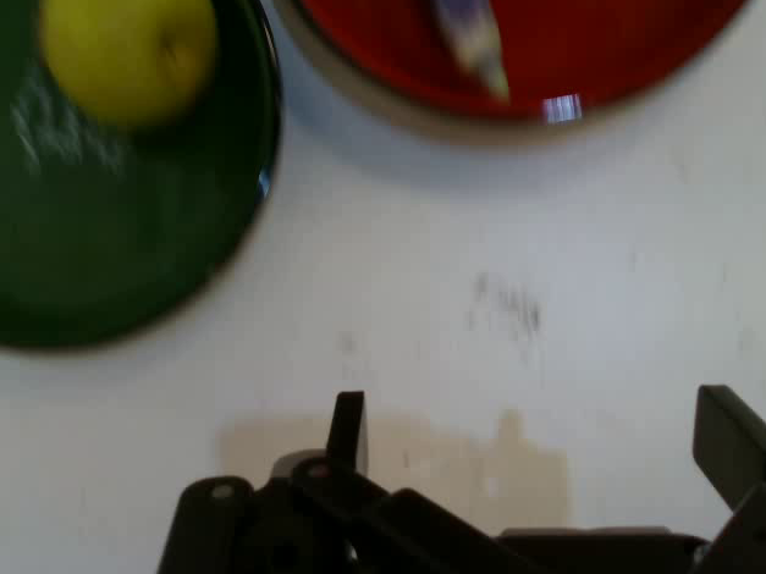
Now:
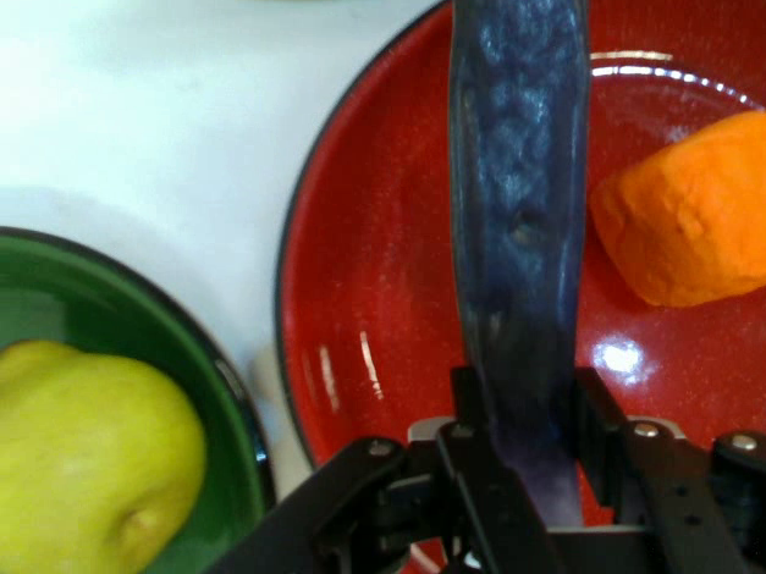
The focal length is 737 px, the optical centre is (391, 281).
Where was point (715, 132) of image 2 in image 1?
out of view
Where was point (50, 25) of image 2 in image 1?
out of view
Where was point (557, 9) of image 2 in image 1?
out of view
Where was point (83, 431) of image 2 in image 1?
out of view
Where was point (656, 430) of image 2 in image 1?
out of view
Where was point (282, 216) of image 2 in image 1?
out of view
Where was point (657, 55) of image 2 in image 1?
out of view
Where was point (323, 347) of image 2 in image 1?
out of view
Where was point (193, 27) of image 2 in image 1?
out of view
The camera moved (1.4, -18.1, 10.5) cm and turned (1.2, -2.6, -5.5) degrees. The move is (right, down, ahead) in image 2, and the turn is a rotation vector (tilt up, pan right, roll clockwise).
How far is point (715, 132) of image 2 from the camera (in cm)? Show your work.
In image 1: out of view, so can't triangulate
Depth ≈ 21.4 cm
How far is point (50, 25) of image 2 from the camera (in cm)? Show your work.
In image 1: out of view, so can't triangulate
Depth ≈ 31.1 cm
